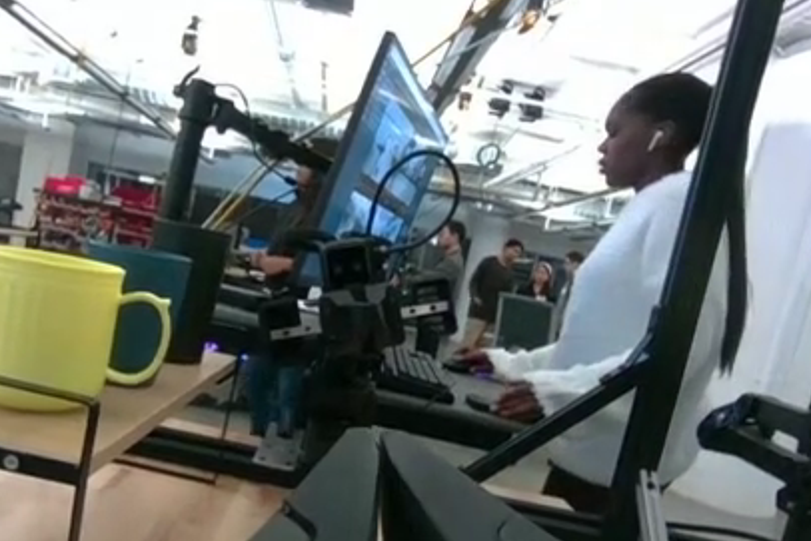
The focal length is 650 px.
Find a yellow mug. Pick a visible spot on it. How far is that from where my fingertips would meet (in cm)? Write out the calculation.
Where the fingertips would meet: at (379, 457), depth ≈ 11.0 cm
Yellow mug: at (48, 298), depth ≈ 36.5 cm
Forward = object depth − fingertip depth = 36.5 − 11.0 = 25.5 cm
Right of the fingertips ≈ -16.3 cm
Down from the fingertips ≈ -4.5 cm
Distance = √(forward² + right² + down²) = √(25.5² + (-16.3)² + (-4.5)²) = 30.6 cm
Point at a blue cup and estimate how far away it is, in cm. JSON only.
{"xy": [156, 268], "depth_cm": 52.2}
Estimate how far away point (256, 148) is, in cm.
136.0
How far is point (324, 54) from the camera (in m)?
4.795
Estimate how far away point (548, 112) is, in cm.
472.5
